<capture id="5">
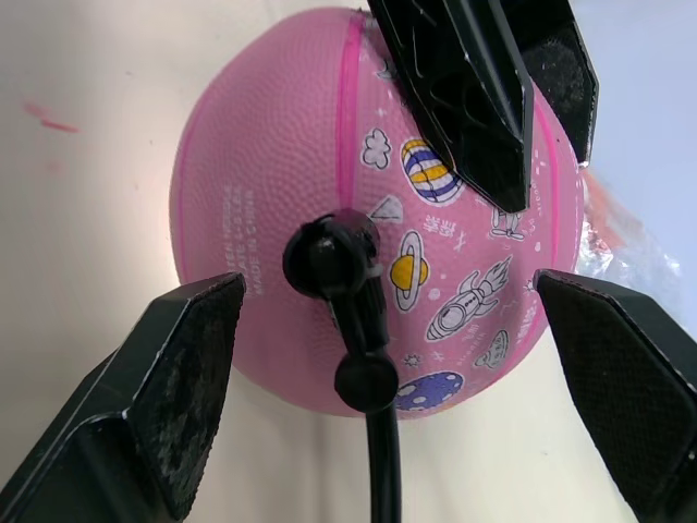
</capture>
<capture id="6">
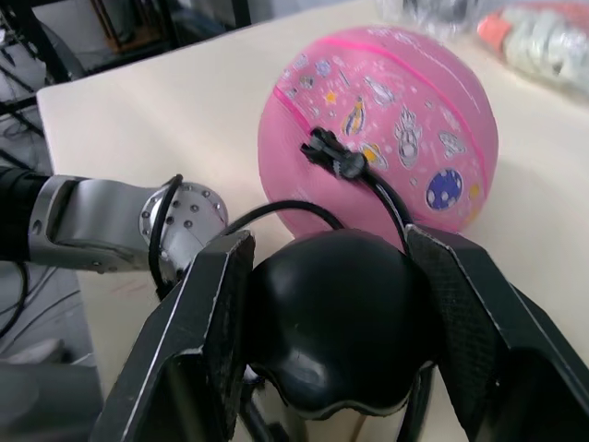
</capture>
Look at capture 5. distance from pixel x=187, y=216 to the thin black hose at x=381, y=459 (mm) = 83
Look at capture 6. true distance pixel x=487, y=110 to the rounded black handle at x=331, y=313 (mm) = 213
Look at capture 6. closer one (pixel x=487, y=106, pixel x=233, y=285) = pixel x=233, y=285
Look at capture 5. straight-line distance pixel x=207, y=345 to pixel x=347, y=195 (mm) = 47
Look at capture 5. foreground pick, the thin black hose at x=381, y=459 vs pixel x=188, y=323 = pixel x=188, y=323
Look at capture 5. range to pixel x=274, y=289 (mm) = 109
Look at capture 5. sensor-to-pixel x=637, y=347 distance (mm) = 66
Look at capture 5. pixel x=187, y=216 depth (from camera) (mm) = 123
